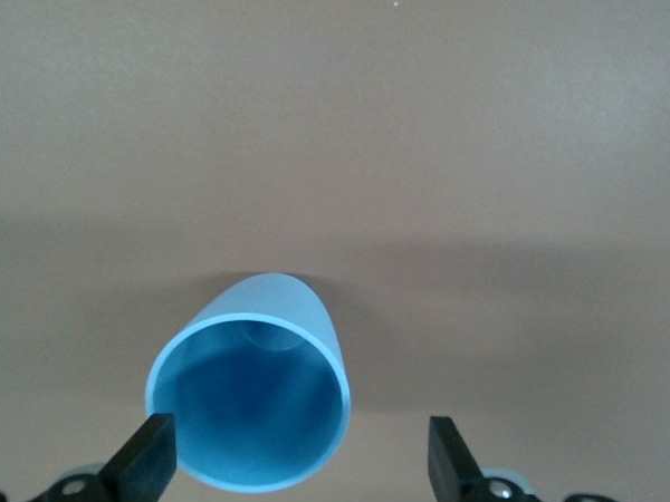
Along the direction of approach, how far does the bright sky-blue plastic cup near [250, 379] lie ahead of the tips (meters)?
0.075
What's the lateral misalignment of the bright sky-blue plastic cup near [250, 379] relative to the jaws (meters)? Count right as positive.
-0.035
